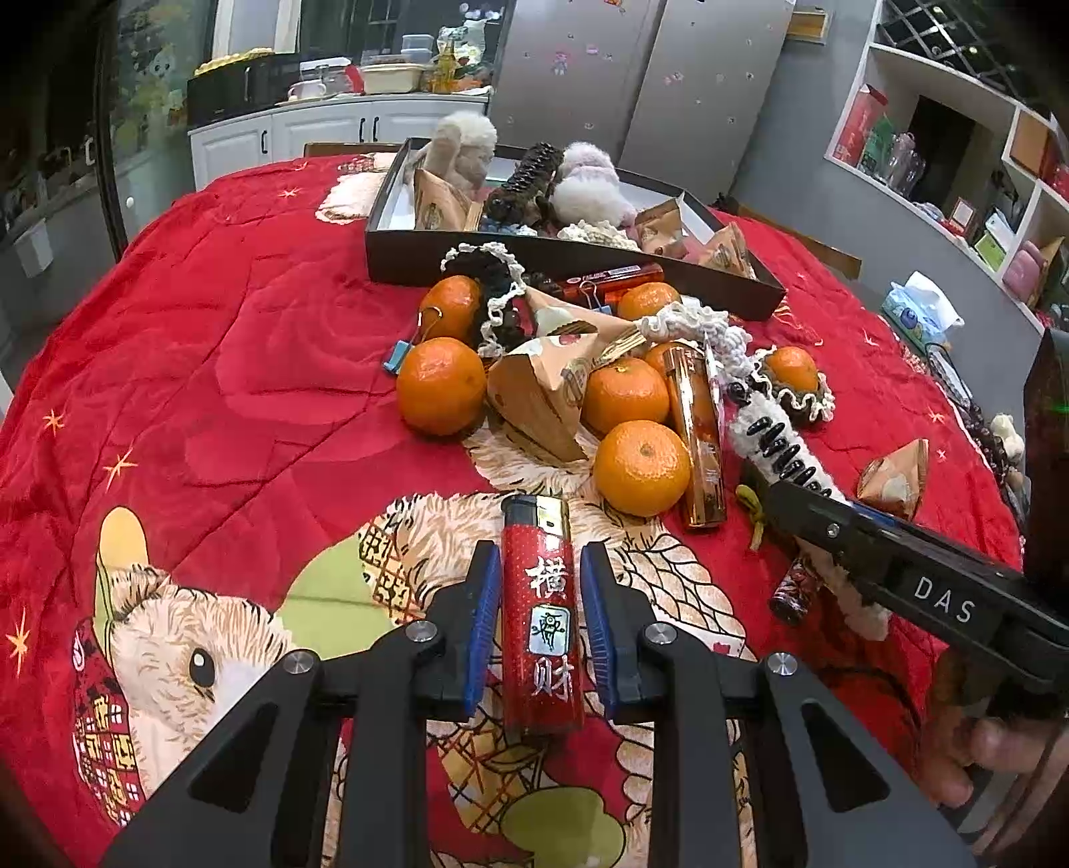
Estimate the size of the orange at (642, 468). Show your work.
True span ≈ 3.6 cm
Edges: (630, 513), (655, 422)
Span in pixels = √((655 - 630)² + (513 - 422)²) = 94 px
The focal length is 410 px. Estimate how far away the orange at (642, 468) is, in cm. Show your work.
Depth = focal length × true span / span in pixels = 410 × 3.6 / 94 = 15.7 cm
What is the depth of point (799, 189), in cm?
93.7
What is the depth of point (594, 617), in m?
0.095
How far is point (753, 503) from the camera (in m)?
0.166
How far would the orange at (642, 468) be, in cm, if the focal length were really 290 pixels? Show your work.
Depth = focal length × true span / span in pixels = 290 × 3.6 / 94 = 11.1 cm
